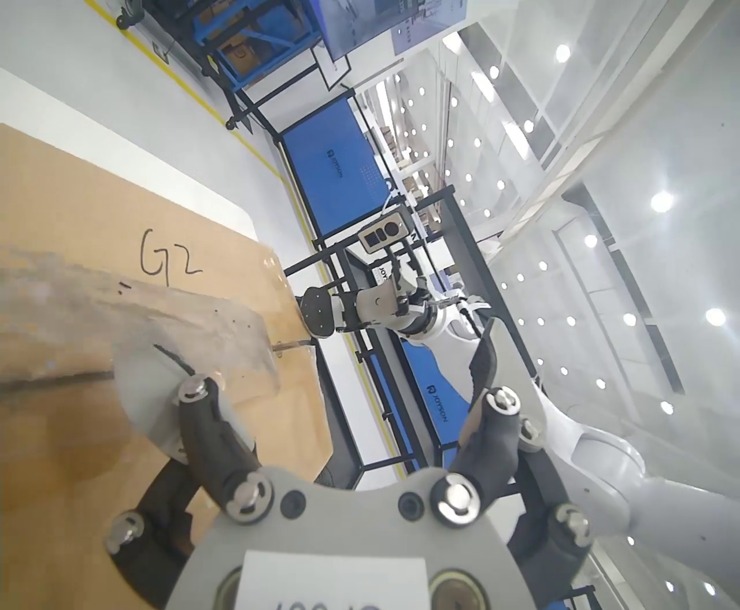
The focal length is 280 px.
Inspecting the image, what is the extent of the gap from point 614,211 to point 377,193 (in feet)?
10.530

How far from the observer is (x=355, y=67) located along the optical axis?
2.820m

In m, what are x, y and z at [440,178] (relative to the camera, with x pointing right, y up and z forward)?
(1.619, 2.459, 5.121)

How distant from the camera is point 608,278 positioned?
12.172ft

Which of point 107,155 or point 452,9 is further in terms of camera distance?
point 452,9

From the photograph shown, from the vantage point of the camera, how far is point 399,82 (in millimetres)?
4354

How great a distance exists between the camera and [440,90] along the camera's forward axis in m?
4.206

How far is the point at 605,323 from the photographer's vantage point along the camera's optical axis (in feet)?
12.956

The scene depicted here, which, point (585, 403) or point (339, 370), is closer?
point (339, 370)

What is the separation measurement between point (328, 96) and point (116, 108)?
8.769 ft

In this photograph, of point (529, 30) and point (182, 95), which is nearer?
point (182, 95)

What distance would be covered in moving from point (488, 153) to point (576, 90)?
154.7cm

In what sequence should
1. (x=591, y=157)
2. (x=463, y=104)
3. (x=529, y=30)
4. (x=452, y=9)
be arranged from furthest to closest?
(x=463, y=104) → (x=591, y=157) → (x=529, y=30) → (x=452, y=9)

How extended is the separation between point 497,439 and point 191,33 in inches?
119.26

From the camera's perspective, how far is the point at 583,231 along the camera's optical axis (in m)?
3.909

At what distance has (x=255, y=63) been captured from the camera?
2.580 metres

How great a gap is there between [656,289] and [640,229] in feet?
2.498

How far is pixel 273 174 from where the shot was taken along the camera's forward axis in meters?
2.930

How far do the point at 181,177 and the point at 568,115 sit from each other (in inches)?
187.67

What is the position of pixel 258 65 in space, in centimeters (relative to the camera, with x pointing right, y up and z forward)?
(-94.1, 242.2, 260.7)

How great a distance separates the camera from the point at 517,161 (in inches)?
159.35

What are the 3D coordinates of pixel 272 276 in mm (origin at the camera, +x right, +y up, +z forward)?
(-87, 36, 298)

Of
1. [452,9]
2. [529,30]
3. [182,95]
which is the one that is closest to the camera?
[182,95]
